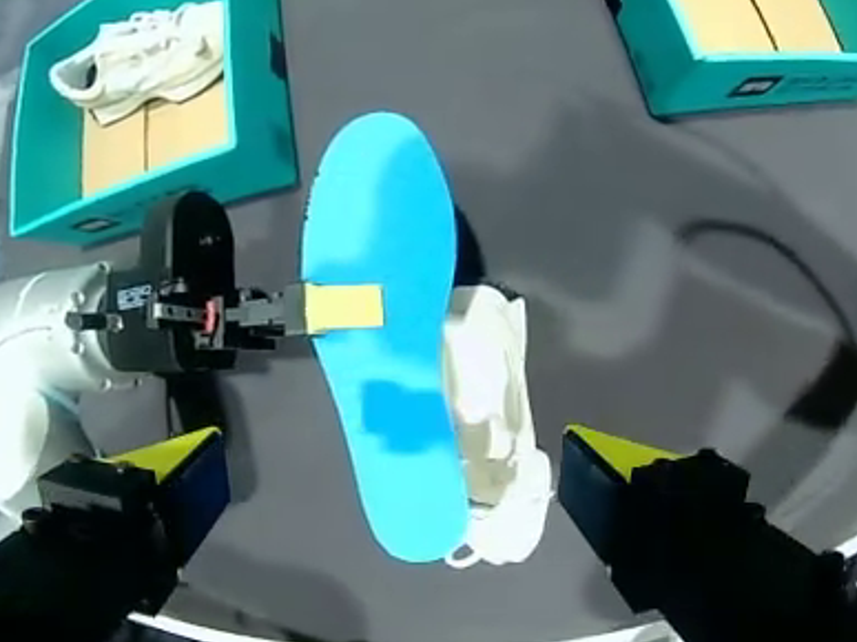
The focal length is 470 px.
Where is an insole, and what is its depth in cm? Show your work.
Location: (379, 222)
Edges: (315, 341), (442, 335)
Size in pixels = √((442 − 315)² + (341 − 335)²) = 127 px
True size ≈ 6.8 cm
Distance from the camera = focal length × true size ÷ size in pixels = 470 × 6.8 ÷ 127 = 25.2 cm
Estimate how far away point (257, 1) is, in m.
0.466
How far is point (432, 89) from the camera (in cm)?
48.6
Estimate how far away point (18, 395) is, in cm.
25.8
